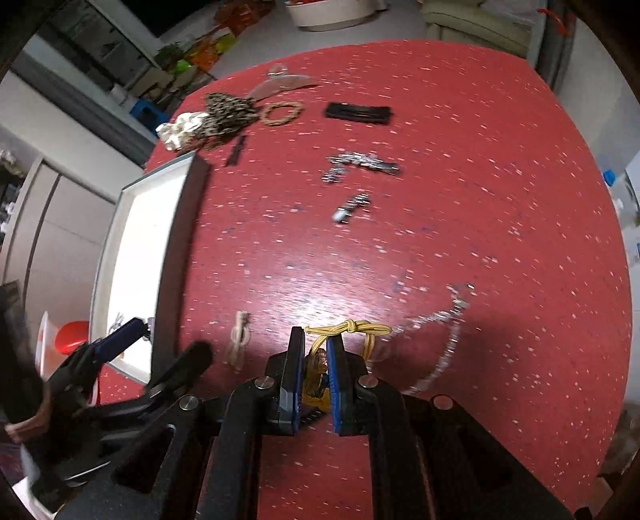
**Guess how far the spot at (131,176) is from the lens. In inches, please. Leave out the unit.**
47.8

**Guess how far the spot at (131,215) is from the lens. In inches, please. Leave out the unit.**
13.5

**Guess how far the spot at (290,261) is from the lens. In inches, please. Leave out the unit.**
8.7

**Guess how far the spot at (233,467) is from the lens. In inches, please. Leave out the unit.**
1.7

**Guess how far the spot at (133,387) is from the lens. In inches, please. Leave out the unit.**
9.9

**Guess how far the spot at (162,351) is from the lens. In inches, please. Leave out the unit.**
8.6

